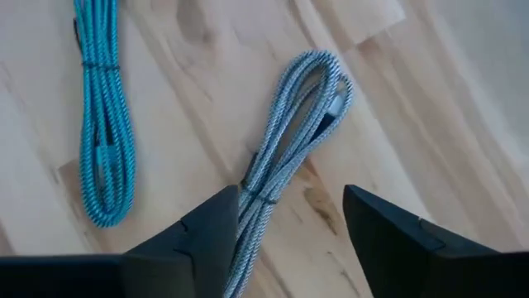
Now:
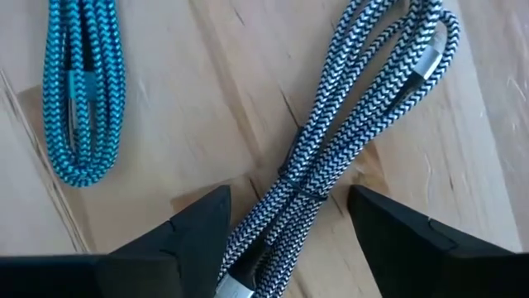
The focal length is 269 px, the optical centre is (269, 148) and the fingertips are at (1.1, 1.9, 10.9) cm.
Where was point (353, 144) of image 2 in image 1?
[292, 160]
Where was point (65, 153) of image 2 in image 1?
[97, 203]
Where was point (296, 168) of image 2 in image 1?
[252, 181]
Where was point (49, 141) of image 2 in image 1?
[84, 198]
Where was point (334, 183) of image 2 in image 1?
[280, 191]
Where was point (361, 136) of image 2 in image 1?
[297, 154]
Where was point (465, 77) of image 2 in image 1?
[364, 113]
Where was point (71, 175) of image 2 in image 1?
[101, 220]
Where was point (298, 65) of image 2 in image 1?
[252, 116]
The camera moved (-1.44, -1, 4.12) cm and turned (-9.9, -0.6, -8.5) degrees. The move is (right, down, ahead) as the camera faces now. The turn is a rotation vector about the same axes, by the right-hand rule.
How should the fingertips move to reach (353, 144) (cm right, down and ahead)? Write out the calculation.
In image 1: (292, 160)
Lens distortion: small
Without the rotation = (292, 160) rotated by (9.9, 0.6, 8.5) degrees = (296, 117)
Parallax in x = 296 - 353 = -57 px
Pixels from centre = 296 - 269 = 27 px
Depth = (focal length · move right - pixels from centre · move ahead) / parallax = (269 · (-1.44) - 27 · 4.12) / (-57) = (-387.36 - 111.24) / (-57) = -498.6 / (-57) = 8.7 cm
Right of the camera = (x - centre x) · depth / focal length = (353 - 269) · 8.7 / 269 = 2.7 cm
Down from the camera = (y - centre y) · depth / focal length = (144 - 148) · 8.7 / 269 = -0.1 cm
From the fingertips = (right, down, depth) - fingertips = (2.7, -0.1, 8.7) - (1.1, 1.9, 10.9) = (1.6, -2.0, -2.2) cm
Between the fingers? no
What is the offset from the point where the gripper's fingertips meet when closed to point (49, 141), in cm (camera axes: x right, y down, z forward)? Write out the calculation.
In image 1: (84, 198)
Lens distortion: small
Without the rotation = (84, 198) rotated by (9.9, 0.6, 8.5) degrees = (88, 124)
Parallax in x = 88 - 49 = 39 px
Pixels from centre = 88 - 269 = -181 px
Depth = (focal length · move right - pixels from centre · move ahead) / parallax = (269 · (-1.44) - (-181) · 4.12) / 39 = (-387.36 - (-745.72)) / 39 = 358.36 / 39 = 9.2 cm
Right of the camera ≈ -7.7 cm
Down from the camera ≈ -0.2 cm
From the fingertips = (right, down, depth) - fingertips = (-7.7, -0.2, 9.2) - (1.1, 1.9, 10.9) = (-8.8, -2.1, -1.7) cm
Between the fingers? no
